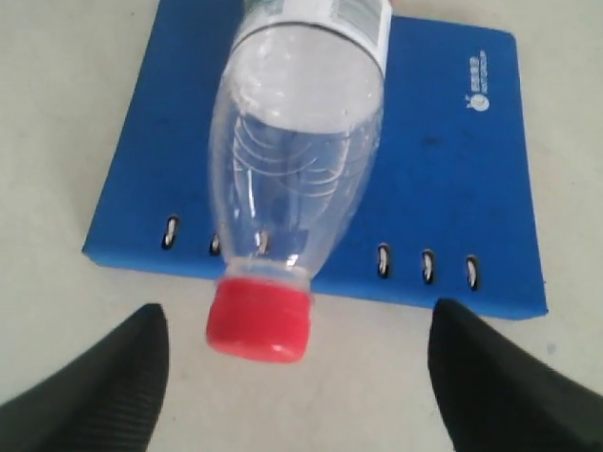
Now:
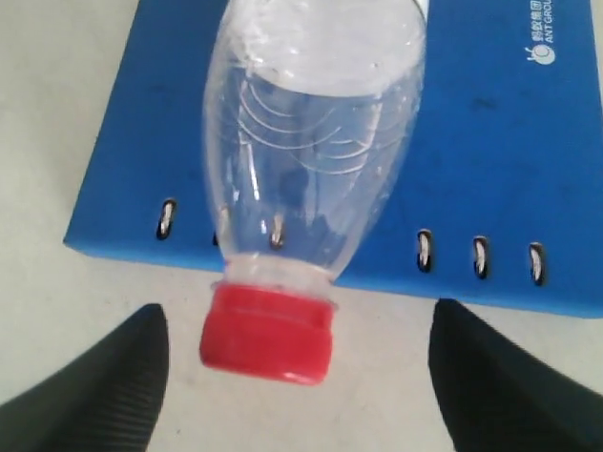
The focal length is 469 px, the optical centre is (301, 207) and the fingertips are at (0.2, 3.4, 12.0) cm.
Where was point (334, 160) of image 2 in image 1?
[312, 185]
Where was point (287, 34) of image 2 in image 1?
[276, 83]
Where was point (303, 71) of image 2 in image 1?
[288, 113]
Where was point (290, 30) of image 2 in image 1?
[278, 80]
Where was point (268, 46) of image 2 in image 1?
[260, 91]
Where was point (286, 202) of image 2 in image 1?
[275, 219]
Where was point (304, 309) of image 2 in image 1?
[289, 298]
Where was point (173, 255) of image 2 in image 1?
[175, 263]
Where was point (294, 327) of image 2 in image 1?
[281, 310]
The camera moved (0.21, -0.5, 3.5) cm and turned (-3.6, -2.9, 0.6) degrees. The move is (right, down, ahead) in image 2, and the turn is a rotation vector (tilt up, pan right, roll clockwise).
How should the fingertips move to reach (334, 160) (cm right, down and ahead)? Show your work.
Match in image 1: (312, 185)
Lens distortion: small
Corrected for the turn = (312, 185) rotated by (3.6, 2.9, -0.6) degrees = (336, 155)
Shift in y = 155 - 160 = -5 px, too small to triangulate
Depth by eye ≈ 14.8 cm
Right of the camera = (x - centre x) * depth / focal length = (334 - 301) * 14.8 / 469 = 1.0 cm
Down from the camera = (y - centre y) * depth / focal length = (160 - 207) * 14.8 / 469 = -1.5 cm
From the fingertips = (right, down, depth) - fingertips = (1.0, -1.5, 14.8) - (0.2, 3.4, 12.0) = (0.8, -4.9, 2.8) cm
Between the fingers? no
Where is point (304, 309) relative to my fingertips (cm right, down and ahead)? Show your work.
Match in image 1: (289, 298)
Lens distortion: small
Corrected for the turn = (289, 298) rotated by (3.6, 2.9, -0.6) degrees = (314, 268)
Shift in y = 268 - 309 = -41 px
Pixels from centre = 268 - 207 = 61 px
Depth = (focal length * move down - pixels from centre * move ahead) / shift = (469 * (-0.5) - 61 * 3.5) / (-41) = (-234.5 - 213.5) / (-41) = -448 / (-41) = 10.9 cm
Right of the camera = (x - centre x) * depth / focal length = (304 - 301) * 10.9 / 469 = 0.1 cm
Down from the camera = (y - centre y) * depth / focal length = (309 - 207) * 10.9 / 469 = 2.4 cm
From the fingertips = (right, down, depth) - fingertips = (0.1, 2.4, 10.9) - (0.2, 3.4, 12.0) = (-0.1, -1.0, -1.1) cm
Between the fingers? maybe
